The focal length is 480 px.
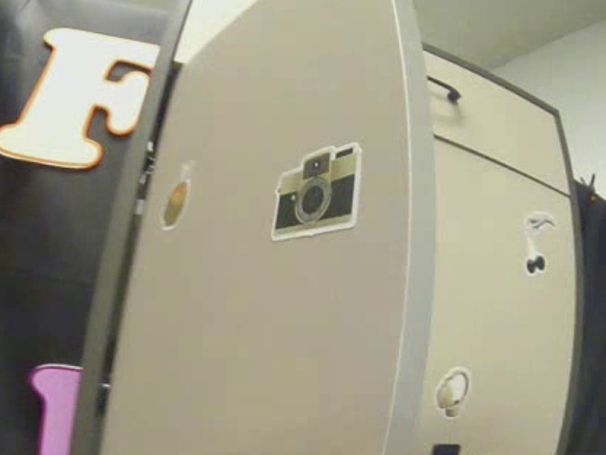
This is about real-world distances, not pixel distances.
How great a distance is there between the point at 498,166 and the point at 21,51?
748 millimetres

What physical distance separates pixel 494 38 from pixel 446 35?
0.741 feet

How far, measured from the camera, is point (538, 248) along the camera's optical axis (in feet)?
1.653

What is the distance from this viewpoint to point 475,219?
475mm

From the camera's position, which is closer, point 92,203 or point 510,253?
point 510,253

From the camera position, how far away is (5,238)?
558 mm

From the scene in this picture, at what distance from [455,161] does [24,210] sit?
56.9 centimetres

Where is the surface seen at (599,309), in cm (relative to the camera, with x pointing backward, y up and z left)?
(-76.2, -14.1, -58.6)

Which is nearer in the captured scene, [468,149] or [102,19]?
[468,149]

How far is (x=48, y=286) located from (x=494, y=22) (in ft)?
6.443

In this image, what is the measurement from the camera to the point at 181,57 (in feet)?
1.282

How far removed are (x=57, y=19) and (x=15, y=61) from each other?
0.132m

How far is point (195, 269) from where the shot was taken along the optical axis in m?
0.243

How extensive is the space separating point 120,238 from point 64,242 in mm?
341

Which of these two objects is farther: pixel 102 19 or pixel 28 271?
pixel 102 19

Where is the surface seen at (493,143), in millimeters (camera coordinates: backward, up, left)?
(-532, 123, -235)

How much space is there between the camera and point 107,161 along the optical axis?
64.6 centimetres

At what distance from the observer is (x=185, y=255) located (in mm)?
257

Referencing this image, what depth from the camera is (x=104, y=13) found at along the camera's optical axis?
71.9cm

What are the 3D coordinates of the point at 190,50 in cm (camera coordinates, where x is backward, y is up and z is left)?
(-39.6, 19.0, 9.4)

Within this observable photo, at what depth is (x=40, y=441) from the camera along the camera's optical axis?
493 millimetres
